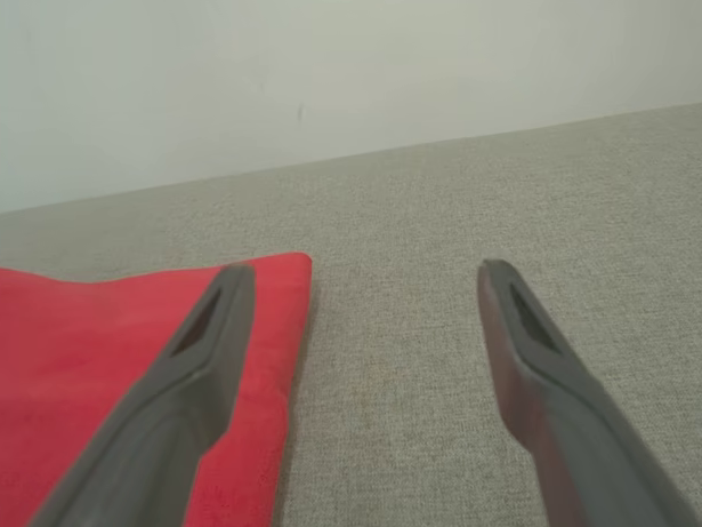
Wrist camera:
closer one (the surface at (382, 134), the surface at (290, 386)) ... the surface at (290, 386)
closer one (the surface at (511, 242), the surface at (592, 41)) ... the surface at (511, 242)
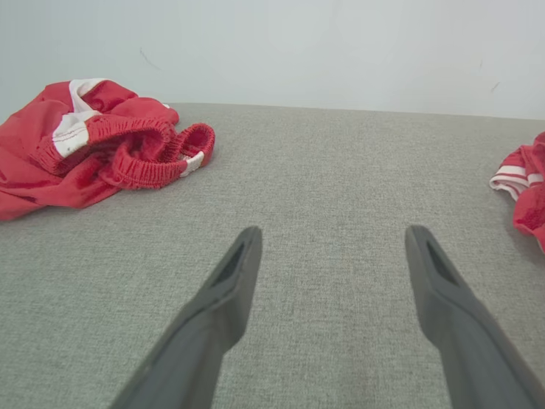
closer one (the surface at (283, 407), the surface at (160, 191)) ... the surface at (283, 407)
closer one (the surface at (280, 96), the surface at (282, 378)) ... the surface at (282, 378)
